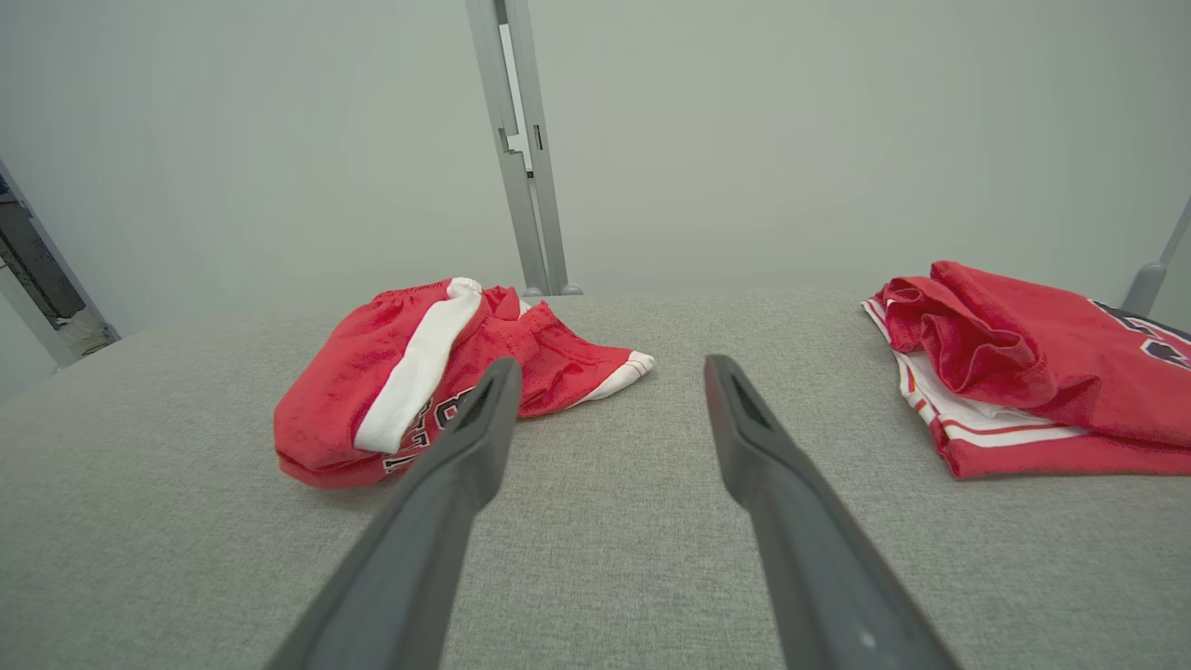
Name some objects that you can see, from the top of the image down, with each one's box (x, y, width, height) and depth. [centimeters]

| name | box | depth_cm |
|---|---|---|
| red jersey | [865, 261, 326, 215] | 24.4 |
| red jersey | [274, 278, 380, 211] | 23.5 |

